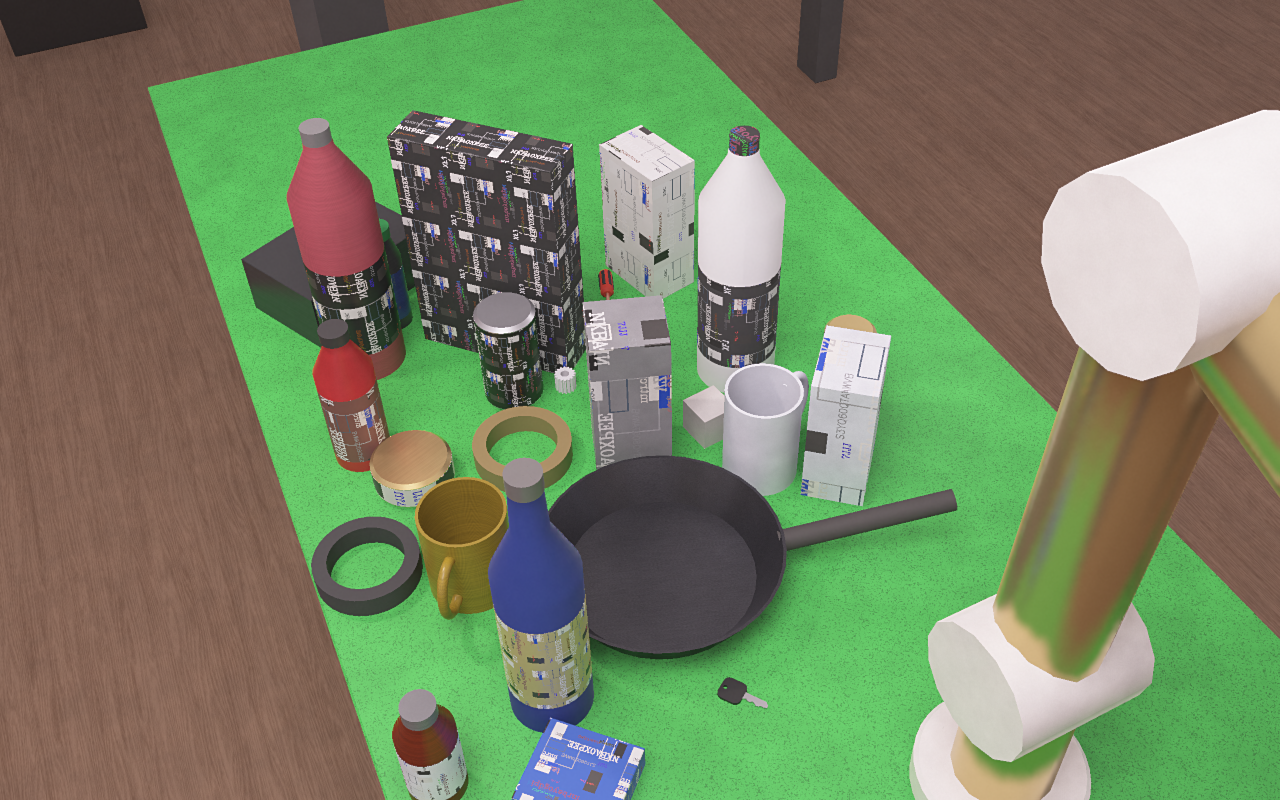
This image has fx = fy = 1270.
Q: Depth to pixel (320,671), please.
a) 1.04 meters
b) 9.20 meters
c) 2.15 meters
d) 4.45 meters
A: c) 2.15 meters
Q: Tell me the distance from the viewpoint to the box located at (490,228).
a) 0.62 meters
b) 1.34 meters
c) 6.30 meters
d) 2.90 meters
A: b) 1.34 meters
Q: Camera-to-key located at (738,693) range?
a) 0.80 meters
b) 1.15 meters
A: b) 1.15 meters
